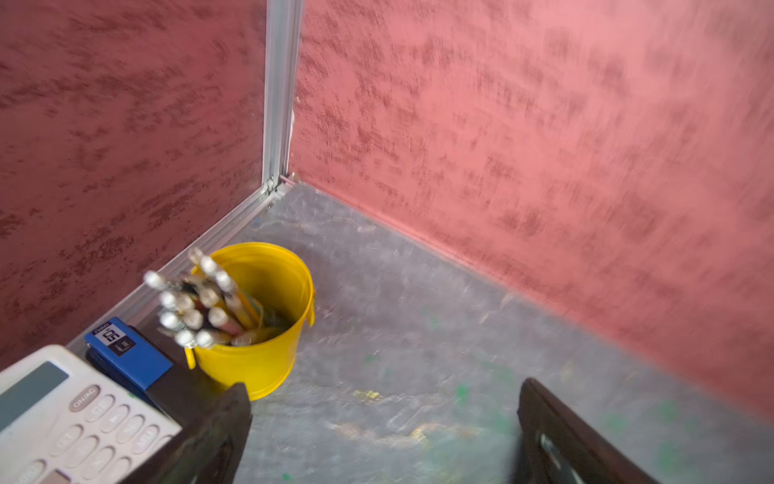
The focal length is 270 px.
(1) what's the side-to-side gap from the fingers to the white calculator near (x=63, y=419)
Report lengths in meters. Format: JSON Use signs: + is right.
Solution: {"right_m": -0.234}
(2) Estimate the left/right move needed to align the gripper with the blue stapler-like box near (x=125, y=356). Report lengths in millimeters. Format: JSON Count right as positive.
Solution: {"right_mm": -213}
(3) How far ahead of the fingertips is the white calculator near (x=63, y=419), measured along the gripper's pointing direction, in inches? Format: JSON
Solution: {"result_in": 2.3}
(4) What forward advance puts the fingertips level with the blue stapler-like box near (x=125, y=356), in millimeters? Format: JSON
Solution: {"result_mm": 96}
